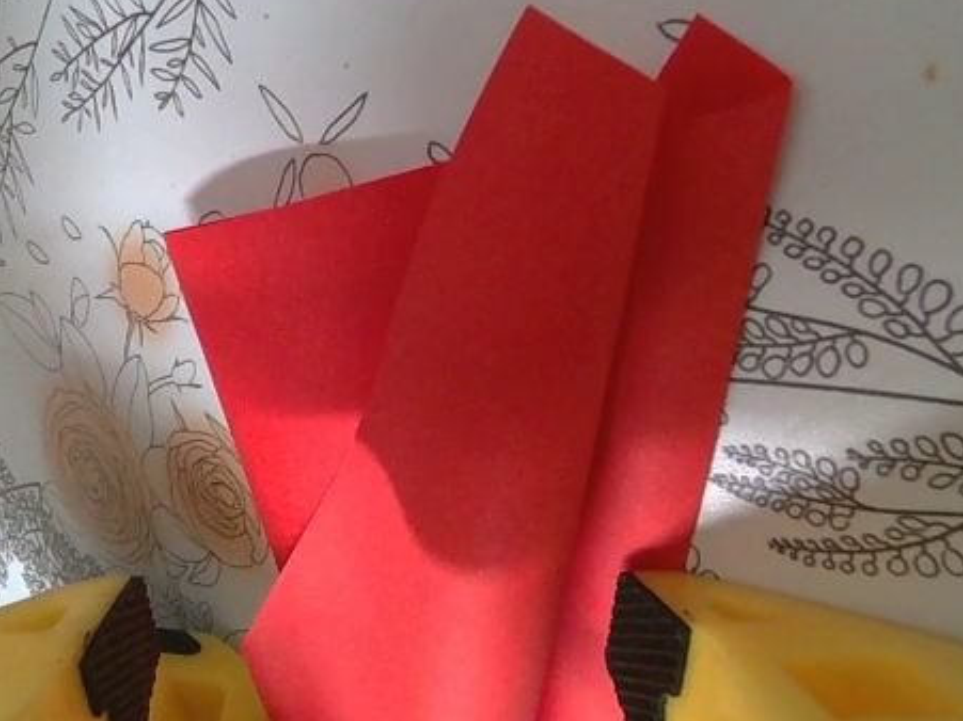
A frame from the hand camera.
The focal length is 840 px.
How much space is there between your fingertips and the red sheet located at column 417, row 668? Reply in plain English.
The red sheet located at column 417, row 668 sits 1.6 centimetres from the gripper's fingertips.
